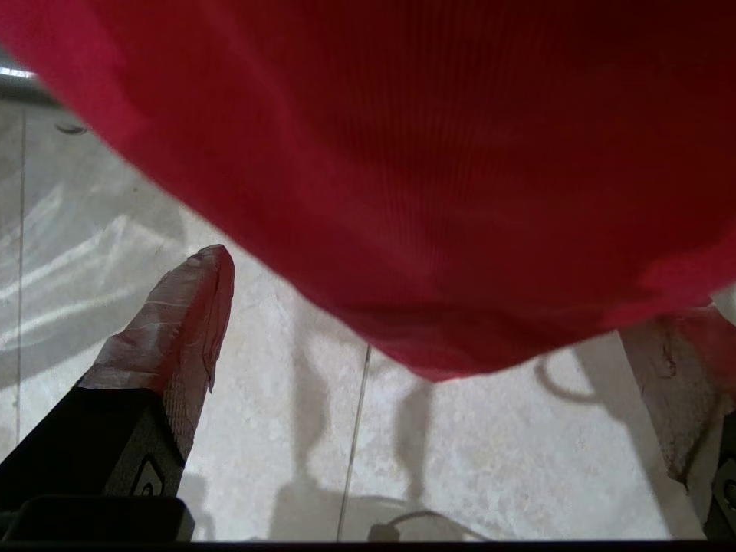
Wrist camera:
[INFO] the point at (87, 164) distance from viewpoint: 42.5cm.
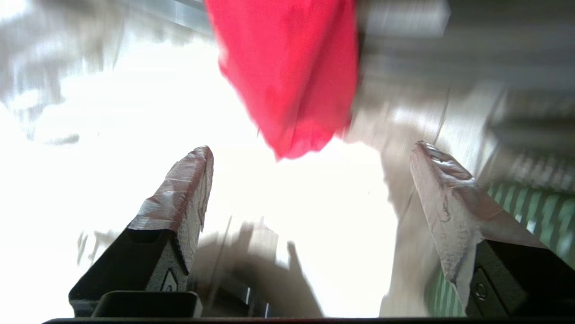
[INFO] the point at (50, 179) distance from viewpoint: 63.3cm.
